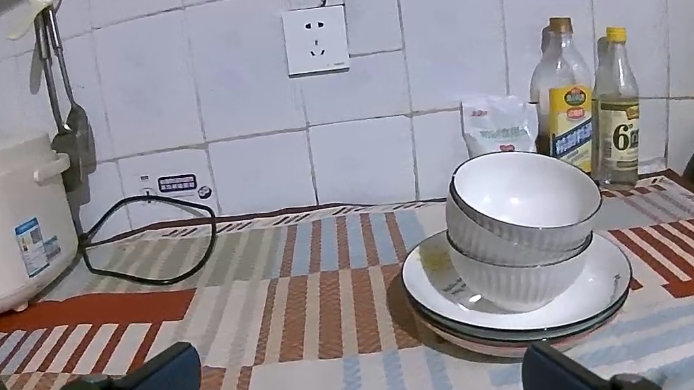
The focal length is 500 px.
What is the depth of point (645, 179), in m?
0.726
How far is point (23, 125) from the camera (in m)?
0.676
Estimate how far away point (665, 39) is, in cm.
67.5
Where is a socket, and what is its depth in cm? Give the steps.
Pixel: (314, 34)
Opposite edges: (285, 44), (346, 37)
Apparent span = √((346 − 285)² + (44 − 37)²) = 61 px
True span ≈ 8.5 cm
Depth = focal length × true span ÷ apparent span = 500 × 8.5 ÷ 61 = 69.7 cm
